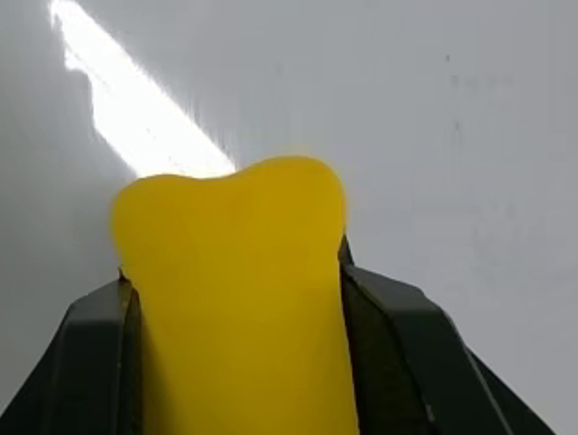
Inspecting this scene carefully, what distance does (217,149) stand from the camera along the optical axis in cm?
13.2

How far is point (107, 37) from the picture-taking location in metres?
0.13

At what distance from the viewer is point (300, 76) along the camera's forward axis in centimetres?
13.3

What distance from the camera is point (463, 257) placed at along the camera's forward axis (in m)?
0.13

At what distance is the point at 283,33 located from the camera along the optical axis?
0.14 m

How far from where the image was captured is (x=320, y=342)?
88 millimetres

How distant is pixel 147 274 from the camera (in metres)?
0.09

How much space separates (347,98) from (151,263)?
0.06m

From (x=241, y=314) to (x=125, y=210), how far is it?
0.071ft

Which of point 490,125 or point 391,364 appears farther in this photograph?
point 490,125

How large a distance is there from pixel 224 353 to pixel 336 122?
0.06 m

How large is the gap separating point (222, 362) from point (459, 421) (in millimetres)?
29

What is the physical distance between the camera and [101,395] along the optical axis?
0.07 metres

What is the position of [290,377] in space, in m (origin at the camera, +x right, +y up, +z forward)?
(0.000, -0.019, 0.086)

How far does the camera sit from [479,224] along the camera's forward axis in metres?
0.13

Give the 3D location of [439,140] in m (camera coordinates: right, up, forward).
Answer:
(0.026, 0.013, 0.132)

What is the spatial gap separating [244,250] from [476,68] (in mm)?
65

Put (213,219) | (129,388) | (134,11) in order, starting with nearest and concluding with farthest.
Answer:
1. (129,388)
2. (213,219)
3. (134,11)

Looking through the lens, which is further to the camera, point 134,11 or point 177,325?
point 134,11

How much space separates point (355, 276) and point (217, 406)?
2.5cm

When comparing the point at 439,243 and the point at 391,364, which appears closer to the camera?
the point at 391,364

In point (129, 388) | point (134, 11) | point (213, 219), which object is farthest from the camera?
point (134, 11)

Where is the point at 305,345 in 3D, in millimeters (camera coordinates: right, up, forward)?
(2, -15, 88)
